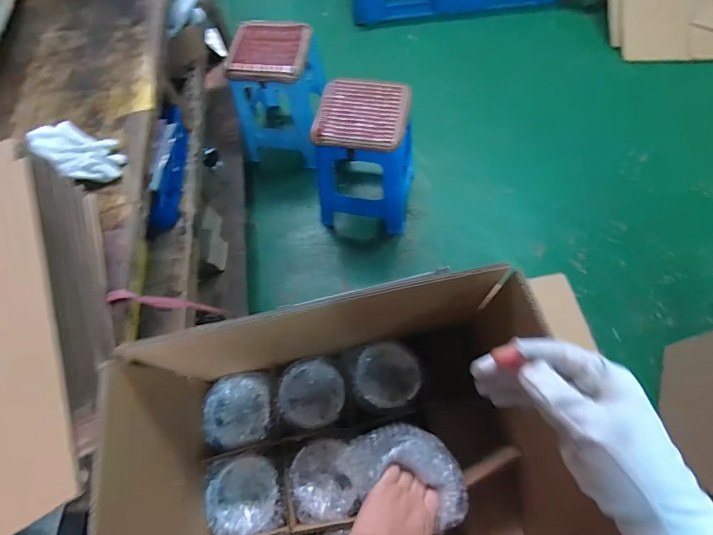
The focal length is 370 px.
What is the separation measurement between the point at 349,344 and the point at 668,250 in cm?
142.0

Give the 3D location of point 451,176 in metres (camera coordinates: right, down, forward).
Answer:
(0.487, -0.466, 1.898)

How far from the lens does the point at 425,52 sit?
200.7cm

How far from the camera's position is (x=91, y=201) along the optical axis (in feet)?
2.135

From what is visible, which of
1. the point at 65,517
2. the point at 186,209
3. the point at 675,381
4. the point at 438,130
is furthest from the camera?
the point at 438,130

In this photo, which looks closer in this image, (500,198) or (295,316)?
(295,316)

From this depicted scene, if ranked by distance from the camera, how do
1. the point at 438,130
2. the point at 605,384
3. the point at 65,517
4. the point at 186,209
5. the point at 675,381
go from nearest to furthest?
the point at 605,384 → the point at 65,517 → the point at 186,209 → the point at 675,381 → the point at 438,130

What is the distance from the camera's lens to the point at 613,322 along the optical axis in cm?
125.7

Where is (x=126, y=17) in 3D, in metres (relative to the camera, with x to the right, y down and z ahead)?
(-0.554, -0.600, 0.887)

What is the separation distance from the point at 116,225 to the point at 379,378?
511 mm

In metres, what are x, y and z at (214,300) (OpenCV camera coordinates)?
(-0.466, 0.110, 1.215)

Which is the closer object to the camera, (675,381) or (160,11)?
(160,11)

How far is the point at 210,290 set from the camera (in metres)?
1.210

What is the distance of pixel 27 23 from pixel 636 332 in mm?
1951

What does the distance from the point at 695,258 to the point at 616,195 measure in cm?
34.6

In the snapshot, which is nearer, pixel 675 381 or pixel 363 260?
pixel 675 381

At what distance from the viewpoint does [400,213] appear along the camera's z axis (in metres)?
1.379

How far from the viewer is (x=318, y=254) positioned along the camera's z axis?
1.484 m

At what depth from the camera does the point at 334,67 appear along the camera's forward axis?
2286mm

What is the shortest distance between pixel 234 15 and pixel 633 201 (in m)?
2.144

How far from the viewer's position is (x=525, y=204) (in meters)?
1.561

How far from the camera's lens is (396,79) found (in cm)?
216.8

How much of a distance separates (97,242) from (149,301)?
12.5 centimetres
